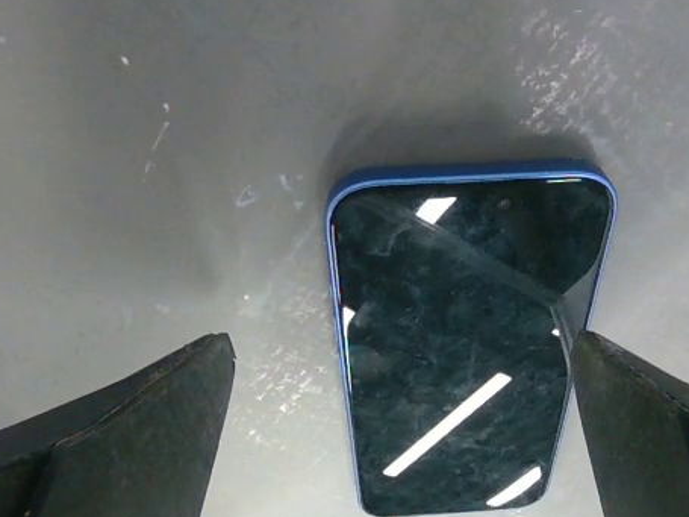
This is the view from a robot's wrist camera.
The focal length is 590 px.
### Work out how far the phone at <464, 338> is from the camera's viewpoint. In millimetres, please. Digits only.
165

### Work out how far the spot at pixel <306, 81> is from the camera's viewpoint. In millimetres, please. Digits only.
131

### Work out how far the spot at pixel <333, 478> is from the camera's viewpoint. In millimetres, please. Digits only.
217

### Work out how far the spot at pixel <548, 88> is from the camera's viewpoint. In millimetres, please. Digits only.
131

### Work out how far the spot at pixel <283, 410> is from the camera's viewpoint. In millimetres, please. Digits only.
195

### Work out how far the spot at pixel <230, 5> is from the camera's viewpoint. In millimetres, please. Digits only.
122

